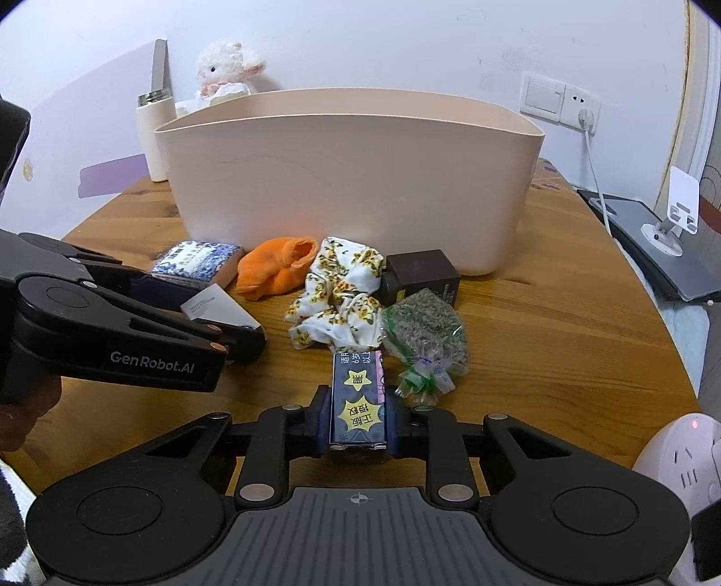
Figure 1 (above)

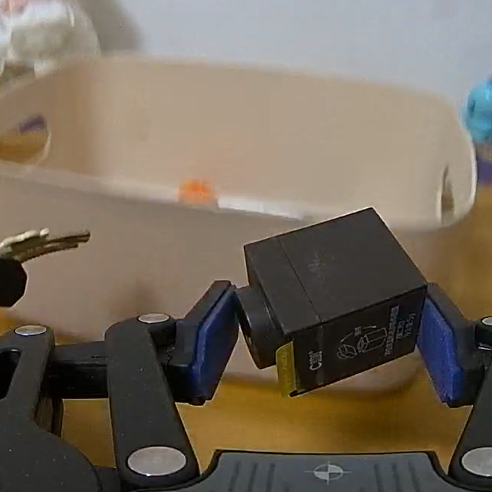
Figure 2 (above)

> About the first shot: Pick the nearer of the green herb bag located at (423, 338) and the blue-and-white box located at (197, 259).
The green herb bag.
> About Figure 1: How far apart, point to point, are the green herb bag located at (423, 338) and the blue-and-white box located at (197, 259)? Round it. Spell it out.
Seven inches.
